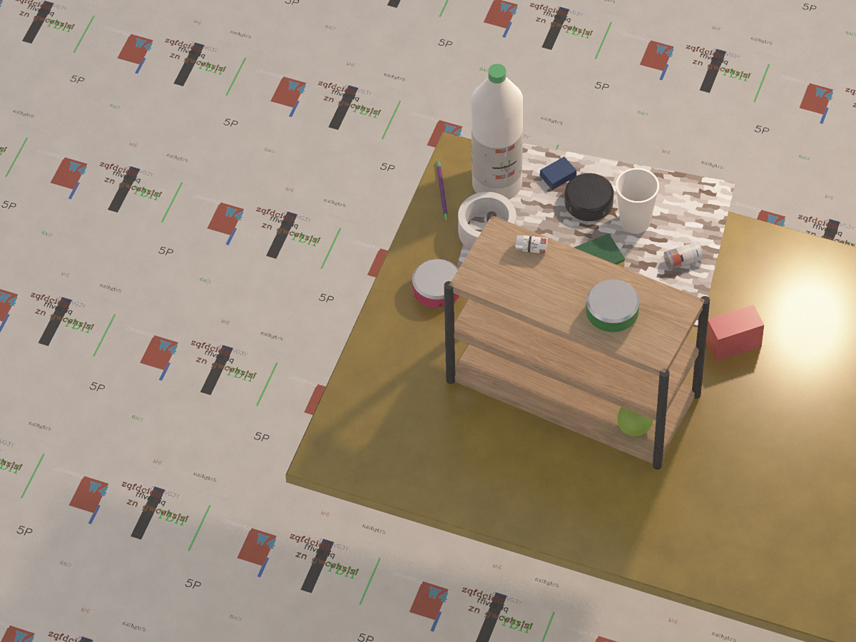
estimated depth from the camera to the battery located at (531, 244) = 5.23 m
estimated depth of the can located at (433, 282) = 5.52 m
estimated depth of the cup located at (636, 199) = 5.61 m
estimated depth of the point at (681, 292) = 5.20 m
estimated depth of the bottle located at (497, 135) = 5.50 m
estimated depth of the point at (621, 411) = 5.33 m
